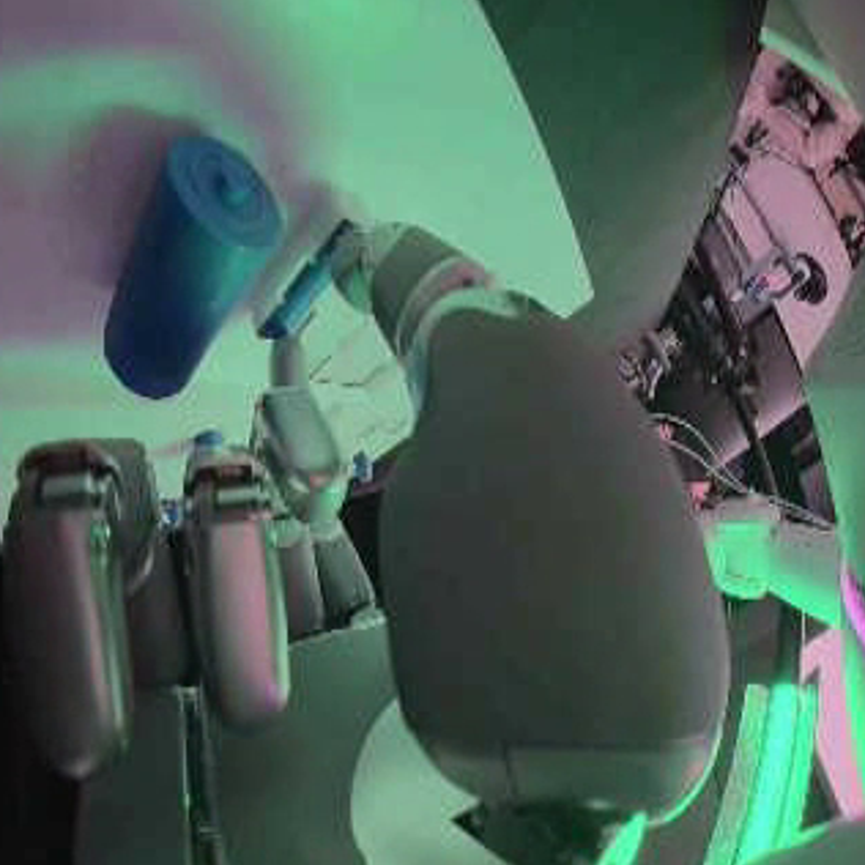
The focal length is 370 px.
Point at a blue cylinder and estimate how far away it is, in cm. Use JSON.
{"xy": [184, 264], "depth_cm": 7.6}
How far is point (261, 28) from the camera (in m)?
0.067
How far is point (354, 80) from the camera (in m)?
0.088
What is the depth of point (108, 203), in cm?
8.0
